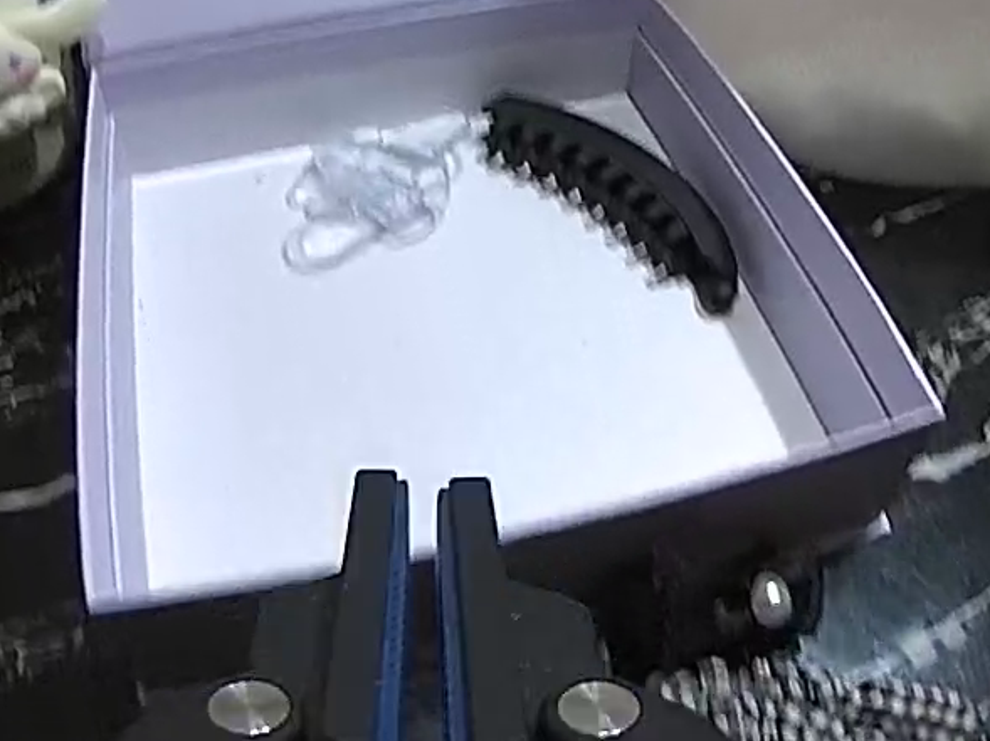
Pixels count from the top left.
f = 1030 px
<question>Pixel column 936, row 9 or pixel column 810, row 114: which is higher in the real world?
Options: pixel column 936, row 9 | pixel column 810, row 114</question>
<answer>pixel column 936, row 9</answer>
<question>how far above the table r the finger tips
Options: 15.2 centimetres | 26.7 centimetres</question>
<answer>15.2 centimetres</answer>
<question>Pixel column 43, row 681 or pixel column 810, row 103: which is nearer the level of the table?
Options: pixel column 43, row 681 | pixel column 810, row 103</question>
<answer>pixel column 43, row 681</answer>
